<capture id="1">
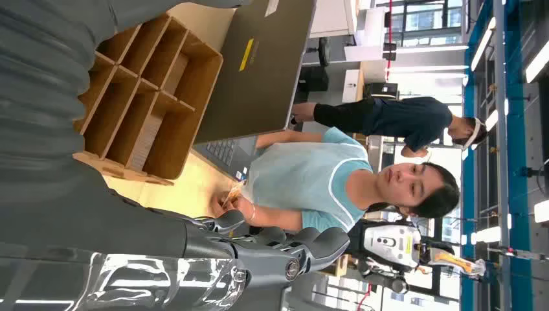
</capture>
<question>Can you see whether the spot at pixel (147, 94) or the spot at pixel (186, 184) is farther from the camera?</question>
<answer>the spot at pixel (186, 184)</answer>
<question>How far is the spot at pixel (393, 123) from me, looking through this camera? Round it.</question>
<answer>around 201 cm</answer>
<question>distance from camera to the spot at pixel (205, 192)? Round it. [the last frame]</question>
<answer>around 63 cm</answer>
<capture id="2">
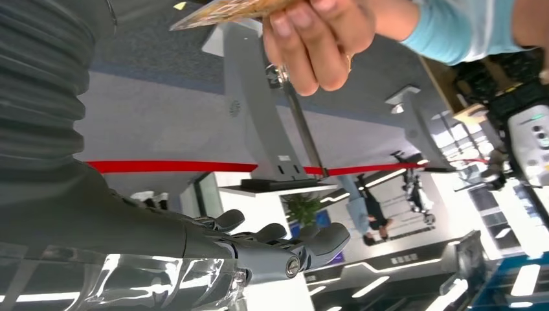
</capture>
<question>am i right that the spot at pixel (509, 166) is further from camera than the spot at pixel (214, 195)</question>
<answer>no</answer>
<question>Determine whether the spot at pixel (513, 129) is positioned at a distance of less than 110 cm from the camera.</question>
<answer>no</answer>
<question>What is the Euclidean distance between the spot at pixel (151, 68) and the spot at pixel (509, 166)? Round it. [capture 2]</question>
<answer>around 220 cm</answer>
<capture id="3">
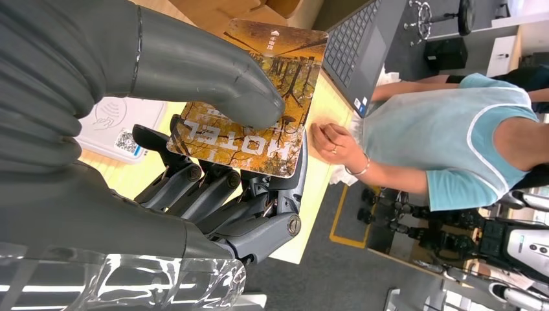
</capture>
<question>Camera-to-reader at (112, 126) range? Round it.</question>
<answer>around 28 cm</answer>
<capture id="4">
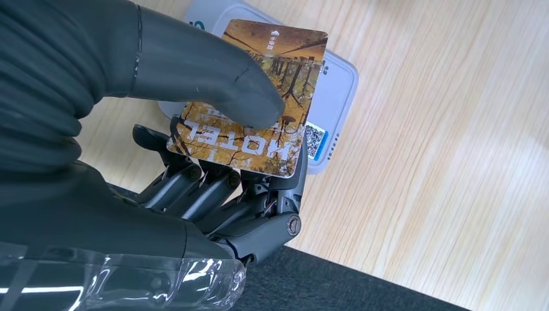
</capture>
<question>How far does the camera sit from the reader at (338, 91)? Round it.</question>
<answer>around 20 cm</answer>
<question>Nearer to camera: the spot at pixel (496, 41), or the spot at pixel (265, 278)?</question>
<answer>the spot at pixel (496, 41)</answer>
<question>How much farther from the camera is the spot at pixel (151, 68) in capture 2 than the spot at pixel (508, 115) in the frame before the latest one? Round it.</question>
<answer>101 cm</answer>
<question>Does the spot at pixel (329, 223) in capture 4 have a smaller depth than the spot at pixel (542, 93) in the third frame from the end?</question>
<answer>yes</answer>
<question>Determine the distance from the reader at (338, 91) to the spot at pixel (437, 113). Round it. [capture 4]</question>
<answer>around 12 cm</answer>
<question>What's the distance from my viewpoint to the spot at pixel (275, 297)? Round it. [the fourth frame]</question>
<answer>around 103 cm</answer>
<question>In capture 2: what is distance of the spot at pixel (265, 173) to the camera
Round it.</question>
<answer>around 130 cm</answer>
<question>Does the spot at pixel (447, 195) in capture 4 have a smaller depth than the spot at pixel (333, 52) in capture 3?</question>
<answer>yes</answer>
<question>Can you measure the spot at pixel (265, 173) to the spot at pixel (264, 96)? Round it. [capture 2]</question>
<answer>around 45 cm</answer>
